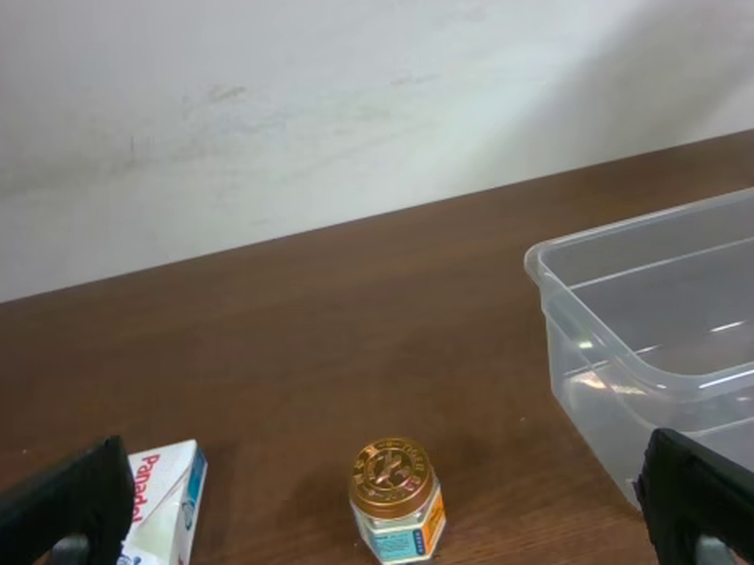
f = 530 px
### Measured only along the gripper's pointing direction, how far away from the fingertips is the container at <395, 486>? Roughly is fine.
About 0.10 meters.

